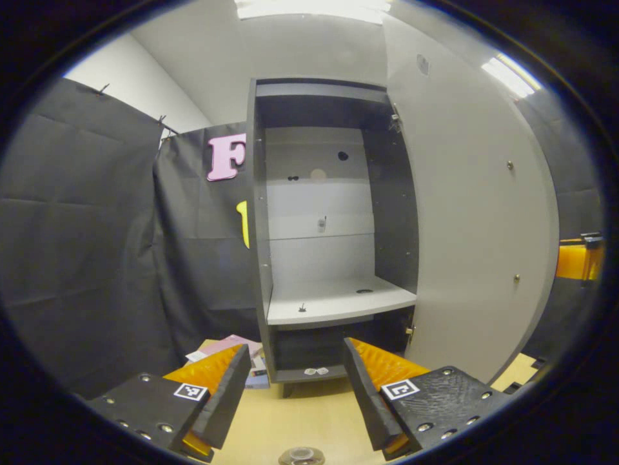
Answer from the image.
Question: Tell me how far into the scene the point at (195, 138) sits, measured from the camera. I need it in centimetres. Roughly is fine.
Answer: Approx. 105 cm.

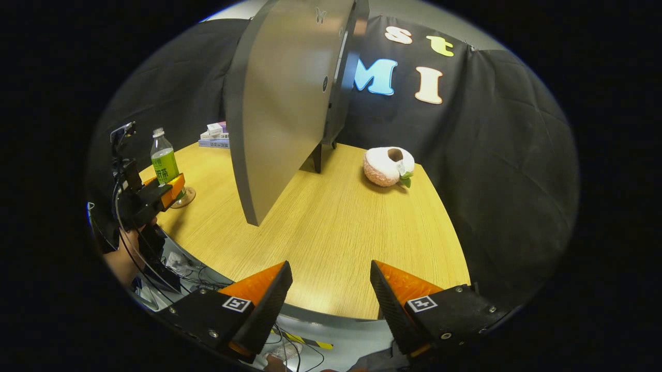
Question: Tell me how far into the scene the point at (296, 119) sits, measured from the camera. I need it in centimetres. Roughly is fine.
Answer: Approx. 19 cm.

